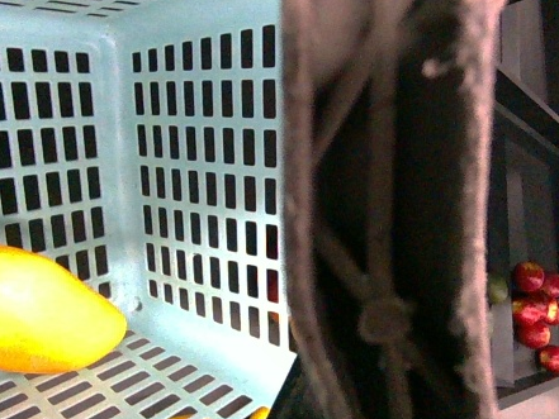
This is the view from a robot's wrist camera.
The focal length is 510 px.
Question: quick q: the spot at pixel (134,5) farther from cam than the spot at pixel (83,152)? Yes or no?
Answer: no

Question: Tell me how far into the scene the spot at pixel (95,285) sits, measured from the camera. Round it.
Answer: The spot at pixel (95,285) sits about 13 inches away.

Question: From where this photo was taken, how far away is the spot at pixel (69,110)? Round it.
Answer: Estimated at 12 inches.

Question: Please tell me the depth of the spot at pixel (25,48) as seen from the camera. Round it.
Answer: The spot at pixel (25,48) sits about 11 inches away.

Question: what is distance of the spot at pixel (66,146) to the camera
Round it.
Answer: Around 12 inches.

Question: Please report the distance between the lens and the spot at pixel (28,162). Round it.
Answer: Maybe 12 inches.

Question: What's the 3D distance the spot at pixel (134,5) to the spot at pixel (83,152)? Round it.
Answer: Roughly 4 inches in a straight line.

